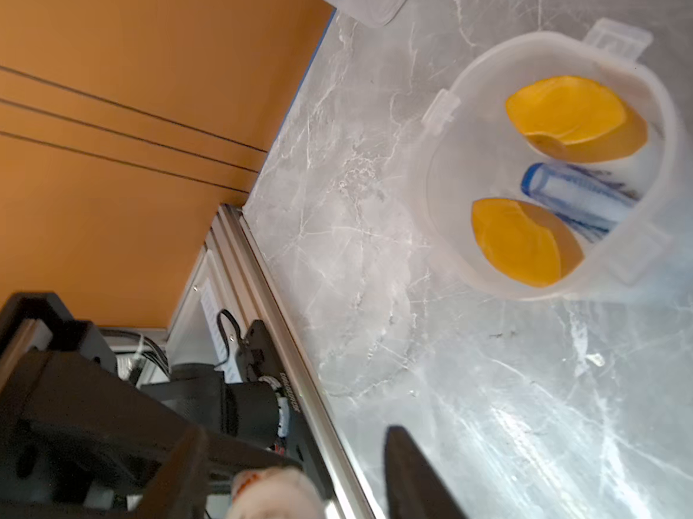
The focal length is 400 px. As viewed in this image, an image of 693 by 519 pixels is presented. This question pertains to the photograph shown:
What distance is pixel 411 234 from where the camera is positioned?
336 millimetres

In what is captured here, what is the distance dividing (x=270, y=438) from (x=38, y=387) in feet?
1.077

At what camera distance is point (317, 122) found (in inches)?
17.49

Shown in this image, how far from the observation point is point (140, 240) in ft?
1.885

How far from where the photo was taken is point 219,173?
57.4cm

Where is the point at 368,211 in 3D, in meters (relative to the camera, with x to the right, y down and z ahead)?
(0.018, -0.044, 0.374)

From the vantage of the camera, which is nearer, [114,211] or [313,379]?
[313,379]

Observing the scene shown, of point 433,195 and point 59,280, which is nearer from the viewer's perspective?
point 433,195

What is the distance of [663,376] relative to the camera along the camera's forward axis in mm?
220

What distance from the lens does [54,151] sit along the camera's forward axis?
1.434 ft

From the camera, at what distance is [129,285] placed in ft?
2.011

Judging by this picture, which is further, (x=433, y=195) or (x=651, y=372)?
(x=651, y=372)

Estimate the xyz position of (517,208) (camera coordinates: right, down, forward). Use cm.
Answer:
(6.0, -1.8, 15.1)

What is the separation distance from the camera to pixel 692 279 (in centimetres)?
21.4

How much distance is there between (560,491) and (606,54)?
0.719ft

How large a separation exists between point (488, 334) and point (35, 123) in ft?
1.673

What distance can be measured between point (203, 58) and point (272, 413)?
1.301ft

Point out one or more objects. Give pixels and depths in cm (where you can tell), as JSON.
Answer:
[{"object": "blue-capped tube", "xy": [579, 198]}, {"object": "orange wall", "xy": [49, 0], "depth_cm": 34.9}]
